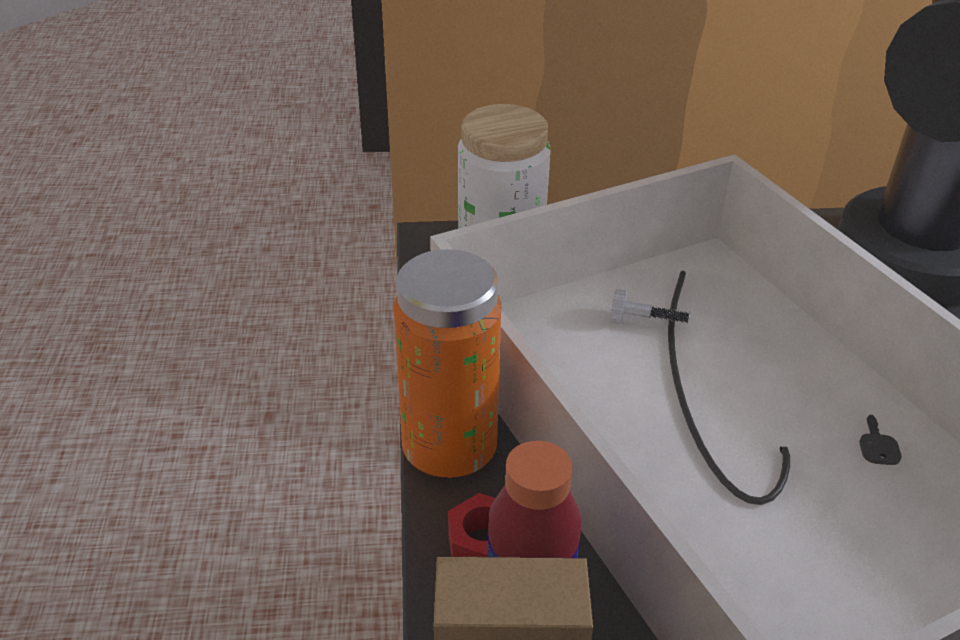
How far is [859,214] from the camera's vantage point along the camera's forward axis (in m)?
0.755

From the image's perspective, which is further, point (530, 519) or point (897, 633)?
point (897, 633)

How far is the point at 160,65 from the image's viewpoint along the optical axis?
2.550 m

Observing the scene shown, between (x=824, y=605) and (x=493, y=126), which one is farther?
(x=493, y=126)

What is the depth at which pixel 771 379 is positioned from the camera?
0.654 meters

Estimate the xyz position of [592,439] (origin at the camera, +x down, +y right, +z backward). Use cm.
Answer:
(6.4, 6.0, -51.2)

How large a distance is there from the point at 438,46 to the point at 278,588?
0.754m

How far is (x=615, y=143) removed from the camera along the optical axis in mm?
1135

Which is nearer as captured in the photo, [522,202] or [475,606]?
[475,606]

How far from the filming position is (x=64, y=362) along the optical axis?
165.2cm

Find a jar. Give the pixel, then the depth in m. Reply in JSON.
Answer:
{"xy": [502, 163], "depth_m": 0.678}

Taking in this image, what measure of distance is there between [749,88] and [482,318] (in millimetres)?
716

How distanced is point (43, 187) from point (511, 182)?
1.714m

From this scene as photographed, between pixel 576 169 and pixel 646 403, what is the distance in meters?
0.570

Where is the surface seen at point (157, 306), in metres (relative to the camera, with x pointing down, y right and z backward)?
(-0.025, -0.598, -1.772)

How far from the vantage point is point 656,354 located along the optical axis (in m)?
0.673

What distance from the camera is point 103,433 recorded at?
1525 mm

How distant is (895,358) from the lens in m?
0.641
